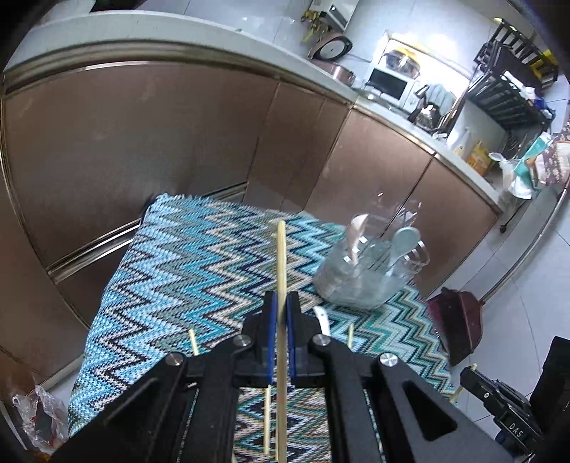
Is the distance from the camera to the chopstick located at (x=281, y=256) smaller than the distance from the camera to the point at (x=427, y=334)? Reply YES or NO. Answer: YES
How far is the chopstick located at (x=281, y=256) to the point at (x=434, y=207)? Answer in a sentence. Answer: The distance is about 102.2 cm.
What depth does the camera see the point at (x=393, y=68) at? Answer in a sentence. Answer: That's 99.9 cm.
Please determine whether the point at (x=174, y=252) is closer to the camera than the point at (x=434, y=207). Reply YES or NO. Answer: YES
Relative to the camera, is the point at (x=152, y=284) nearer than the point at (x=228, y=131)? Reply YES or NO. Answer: YES
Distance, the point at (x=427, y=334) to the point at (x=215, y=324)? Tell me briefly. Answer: Just about 39.7 cm.
